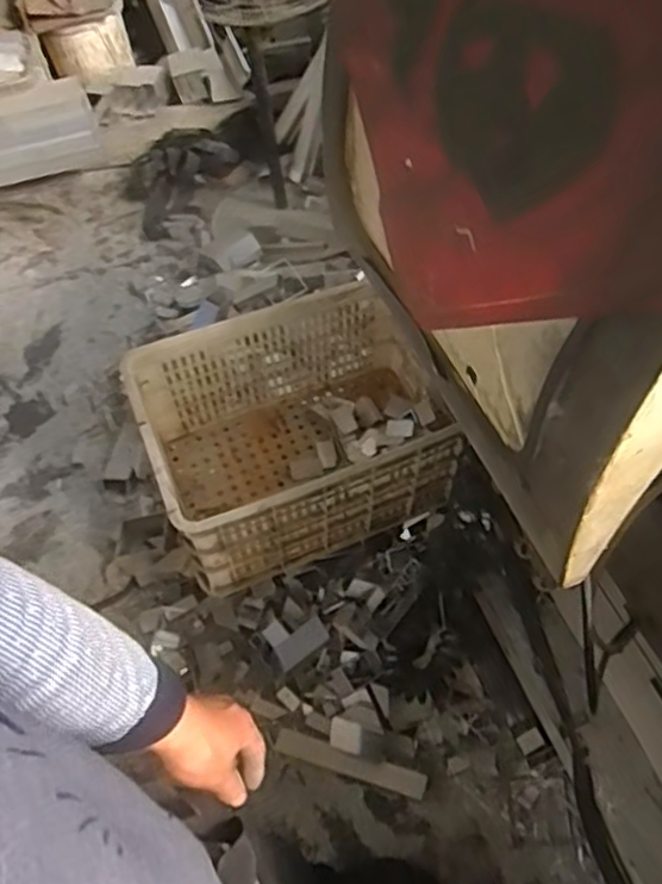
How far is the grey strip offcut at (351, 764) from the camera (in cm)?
128.6
